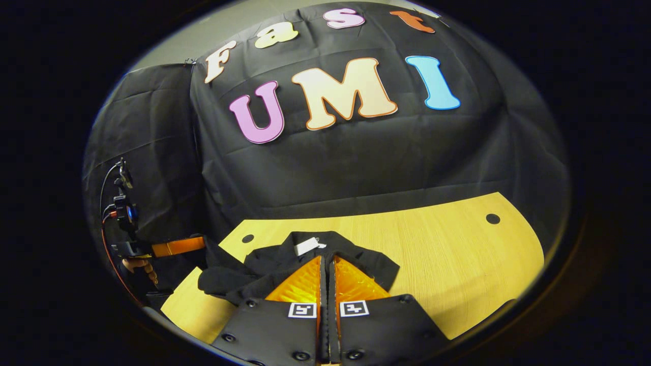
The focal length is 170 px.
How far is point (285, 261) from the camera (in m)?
0.419
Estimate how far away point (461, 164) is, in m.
0.518
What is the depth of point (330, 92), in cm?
52.2
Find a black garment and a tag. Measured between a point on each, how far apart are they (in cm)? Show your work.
Black garment: at (270, 263), depth ≈ 42.2 cm
Tag: at (303, 247), depth ≈ 47.0 cm
Offset in the image plane ≈ 10.2 cm
Depth offset = 47.0 - 42.2 = 4.8 cm
Total distance = sqrt(offset in the image plane^2 + depth offset^2) = sqrt(10.2^2 + 4.8^2) = 11.3 cm
